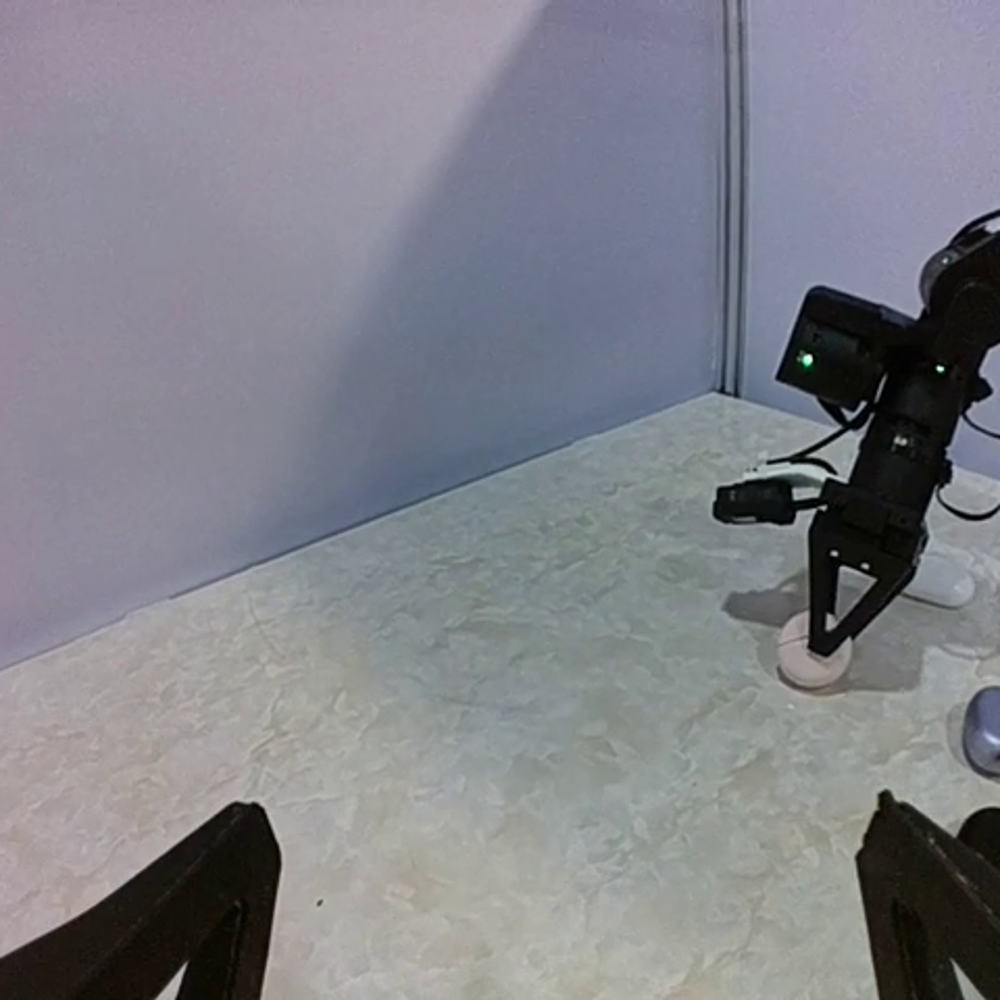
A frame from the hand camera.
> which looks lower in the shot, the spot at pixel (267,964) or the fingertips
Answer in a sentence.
The spot at pixel (267,964) is lower in the shot.
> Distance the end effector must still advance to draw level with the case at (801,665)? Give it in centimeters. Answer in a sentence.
To be level with the case at (801,665), the gripper must still advance 28 centimeters.
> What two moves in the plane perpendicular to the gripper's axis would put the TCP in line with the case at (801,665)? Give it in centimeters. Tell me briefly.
You'd move 15 centimeters right and 20 centimeters down.
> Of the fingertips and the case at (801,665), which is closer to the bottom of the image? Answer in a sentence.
The fingertips are closer to the bottom edge than the case at (801,665).
